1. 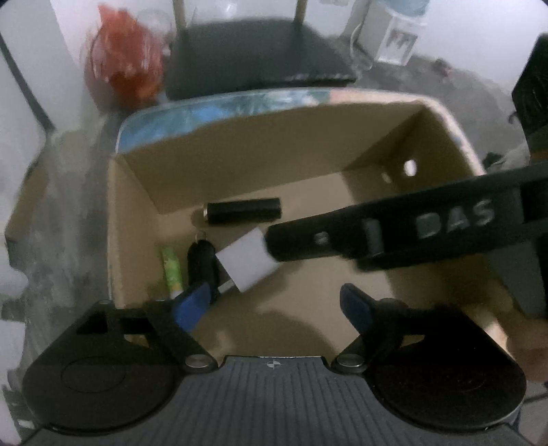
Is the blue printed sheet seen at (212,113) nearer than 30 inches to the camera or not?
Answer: Yes
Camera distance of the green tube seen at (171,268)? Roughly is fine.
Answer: Approx. 9 inches
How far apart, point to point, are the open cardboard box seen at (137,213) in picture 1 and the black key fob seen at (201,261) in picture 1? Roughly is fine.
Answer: Approx. 3 inches
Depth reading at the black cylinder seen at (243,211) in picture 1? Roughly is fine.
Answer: Approx. 10 inches
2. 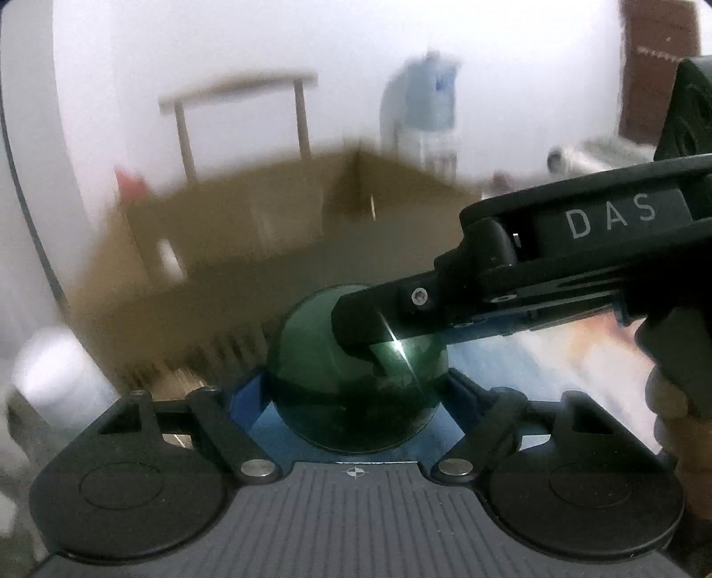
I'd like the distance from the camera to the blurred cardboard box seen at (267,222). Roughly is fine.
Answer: Approx. 15 inches
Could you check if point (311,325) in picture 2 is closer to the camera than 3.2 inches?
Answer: No
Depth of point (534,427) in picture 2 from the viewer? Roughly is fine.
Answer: Approx. 3 inches
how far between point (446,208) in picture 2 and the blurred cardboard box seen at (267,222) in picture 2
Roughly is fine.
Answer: Approx. 9 inches
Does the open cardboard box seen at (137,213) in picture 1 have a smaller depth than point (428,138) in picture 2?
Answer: Yes
